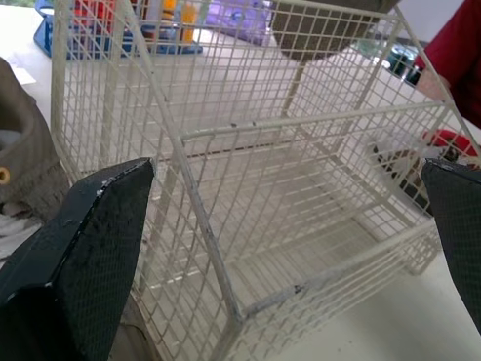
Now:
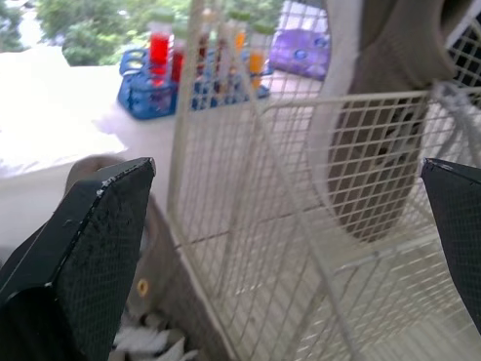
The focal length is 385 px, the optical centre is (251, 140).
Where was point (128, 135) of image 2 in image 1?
[38, 71]
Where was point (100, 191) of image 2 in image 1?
on the gripper
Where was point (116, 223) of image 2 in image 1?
on the gripper
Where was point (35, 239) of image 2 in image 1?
on the gripper
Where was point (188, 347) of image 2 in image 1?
hidden
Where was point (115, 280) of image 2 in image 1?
on the gripper
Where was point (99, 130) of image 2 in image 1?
hidden
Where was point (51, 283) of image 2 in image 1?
on the gripper
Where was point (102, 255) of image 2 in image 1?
on the gripper
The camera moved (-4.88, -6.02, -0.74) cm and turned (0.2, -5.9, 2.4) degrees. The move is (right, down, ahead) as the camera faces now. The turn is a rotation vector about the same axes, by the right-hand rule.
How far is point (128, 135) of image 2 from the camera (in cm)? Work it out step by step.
In image 1: (38, 71)
Lens distortion: small
Without the rotation = (38, 71) rotated by (-0.2, 5.9, -2.4) degrees = (85, 83)
Shift in y = 83 − 135 = -52 px
Pixels from centre = 83 − 140 = -57 px
Depth = (focal length × move down − pixels from centre × move ahead) / shift = (385 × (-6.02) − (-57) × (-0.74)) / (-52) = (-2317.7 − 42.18) / (-52) = -2359.88 / (-52) = 45.4 cm
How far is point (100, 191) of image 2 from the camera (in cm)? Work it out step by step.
In image 1: it moves with the camera, so can't triangulate
Depth by eye ≈ 7.3 cm
